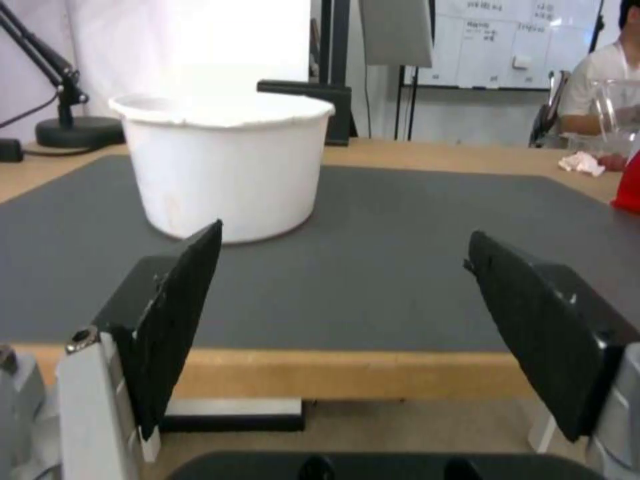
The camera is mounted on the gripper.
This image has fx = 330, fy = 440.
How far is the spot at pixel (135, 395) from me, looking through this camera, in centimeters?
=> Approximately 8.0 centimeters.
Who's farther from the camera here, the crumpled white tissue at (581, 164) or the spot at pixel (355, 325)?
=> The crumpled white tissue at (581, 164) is farther.
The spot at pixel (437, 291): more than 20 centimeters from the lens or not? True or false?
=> true
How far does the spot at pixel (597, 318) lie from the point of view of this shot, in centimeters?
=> Approximately 7.6 centimeters.
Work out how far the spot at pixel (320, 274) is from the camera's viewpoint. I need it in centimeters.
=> Roughly 29.0 centimeters.
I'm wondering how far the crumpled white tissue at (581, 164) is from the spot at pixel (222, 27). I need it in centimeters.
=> Close to 82.6 centimeters.
